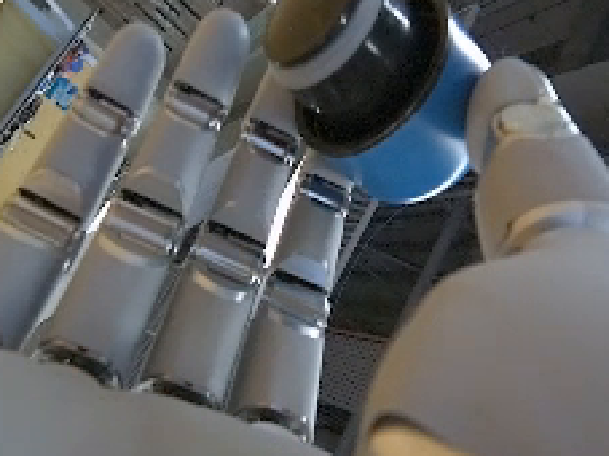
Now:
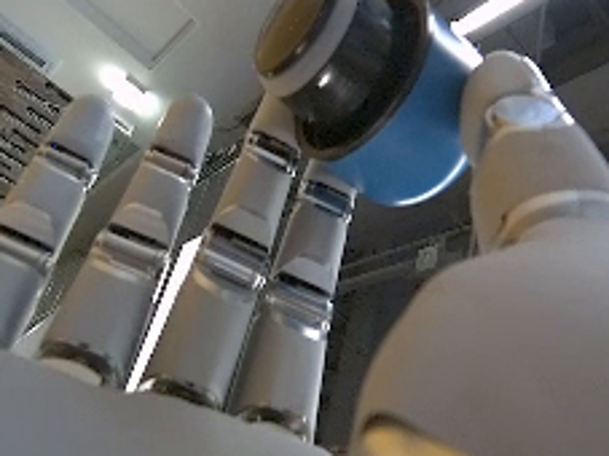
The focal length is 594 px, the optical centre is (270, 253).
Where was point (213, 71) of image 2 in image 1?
out of view
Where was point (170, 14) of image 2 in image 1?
out of view
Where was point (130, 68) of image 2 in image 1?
out of view
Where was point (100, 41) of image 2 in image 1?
out of view
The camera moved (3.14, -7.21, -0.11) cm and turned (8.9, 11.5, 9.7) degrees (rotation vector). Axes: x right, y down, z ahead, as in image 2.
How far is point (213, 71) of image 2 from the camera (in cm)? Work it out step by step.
Match in image 1: out of view, so can't triangulate
Depth by eye: about 477.9 cm
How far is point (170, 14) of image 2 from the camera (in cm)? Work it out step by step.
Match in image 1: out of view, so can't triangulate
Depth by eye: about 446.4 cm
